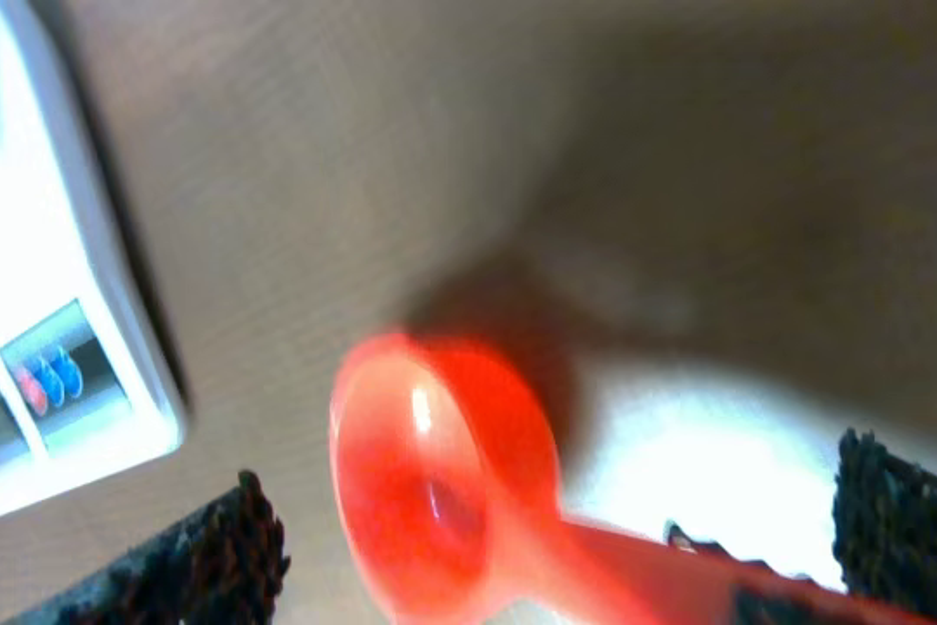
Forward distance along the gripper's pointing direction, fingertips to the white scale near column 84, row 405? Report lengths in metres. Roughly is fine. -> 0.10 metres or so.
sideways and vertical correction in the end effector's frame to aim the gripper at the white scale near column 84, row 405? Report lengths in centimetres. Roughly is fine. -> Move 17 centimetres to the left and 5 centimetres down.
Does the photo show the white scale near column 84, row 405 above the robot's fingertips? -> Yes.
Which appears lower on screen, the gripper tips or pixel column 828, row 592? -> In the picture, pixel column 828, row 592 appears lower than the gripper tips.
